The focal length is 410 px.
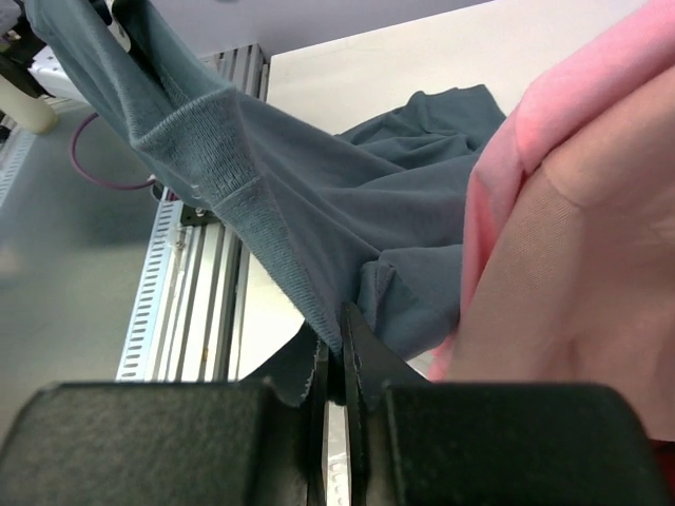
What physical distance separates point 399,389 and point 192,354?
49.1 centimetres

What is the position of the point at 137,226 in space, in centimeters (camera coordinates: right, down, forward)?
(-30.2, -4.7, 60.8)

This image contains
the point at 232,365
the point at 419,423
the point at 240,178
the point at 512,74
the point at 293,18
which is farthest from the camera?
the point at 293,18

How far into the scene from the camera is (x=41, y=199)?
0.70 metres

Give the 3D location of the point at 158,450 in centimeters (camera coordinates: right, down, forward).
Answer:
(-1.4, 1.4, 3.0)

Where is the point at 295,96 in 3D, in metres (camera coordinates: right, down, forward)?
(-0.075, -0.263, 0.671)

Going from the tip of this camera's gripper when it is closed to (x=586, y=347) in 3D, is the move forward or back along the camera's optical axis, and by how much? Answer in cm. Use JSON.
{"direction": "forward", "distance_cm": 5.8}

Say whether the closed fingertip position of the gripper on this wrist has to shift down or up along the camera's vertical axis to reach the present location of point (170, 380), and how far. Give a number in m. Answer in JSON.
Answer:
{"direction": "down", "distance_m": 0.121}

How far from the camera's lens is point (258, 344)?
46.6cm

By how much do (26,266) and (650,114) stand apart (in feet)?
2.51

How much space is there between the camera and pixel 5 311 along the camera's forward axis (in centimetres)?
58.7

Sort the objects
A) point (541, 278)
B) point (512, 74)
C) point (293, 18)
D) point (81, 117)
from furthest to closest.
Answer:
point (81, 117) → point (293, 18) → point (512, 74) → point (541, 278)

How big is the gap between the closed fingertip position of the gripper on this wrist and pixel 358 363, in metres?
0.06

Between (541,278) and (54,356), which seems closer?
(541,278)

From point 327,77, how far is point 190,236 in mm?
341

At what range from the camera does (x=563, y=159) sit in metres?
0.13

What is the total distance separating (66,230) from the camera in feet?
2.11

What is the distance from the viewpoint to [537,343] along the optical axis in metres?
0.19

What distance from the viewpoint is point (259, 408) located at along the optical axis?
34mm

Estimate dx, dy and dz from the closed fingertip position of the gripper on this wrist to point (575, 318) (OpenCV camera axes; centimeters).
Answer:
(11.0, 0.9, 4.1)

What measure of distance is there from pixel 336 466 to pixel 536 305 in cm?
28.2

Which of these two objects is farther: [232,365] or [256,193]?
[232,365]

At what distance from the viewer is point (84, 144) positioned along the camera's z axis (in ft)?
2.46

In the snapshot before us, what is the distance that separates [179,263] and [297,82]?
1.176 feet

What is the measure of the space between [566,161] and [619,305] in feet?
0.30

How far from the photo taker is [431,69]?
623 mm

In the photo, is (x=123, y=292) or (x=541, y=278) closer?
(x=541, y=278)
